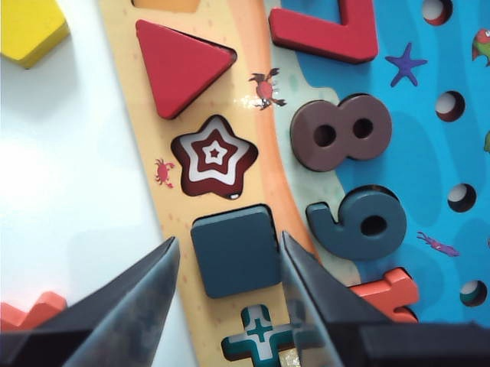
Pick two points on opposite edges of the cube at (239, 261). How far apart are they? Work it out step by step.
Real size ≈ 3.3 cm
Edge pixels: (228, 211), (246, 291)
Apparent size = √((246 - 228)² + (291 - 211)²) = 82 px
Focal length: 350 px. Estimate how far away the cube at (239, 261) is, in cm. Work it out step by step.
Depth = focal length × real size / apparent size = 350 × 3.3 / 82 = 14.1 cm
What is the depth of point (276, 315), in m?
0.151
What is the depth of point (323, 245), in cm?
14.0
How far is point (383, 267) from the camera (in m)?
0.148
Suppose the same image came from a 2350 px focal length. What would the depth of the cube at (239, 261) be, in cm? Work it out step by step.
Depth = focal length × real size / apparent size = 2350 × 3.3 / 82 = 94.6 cm
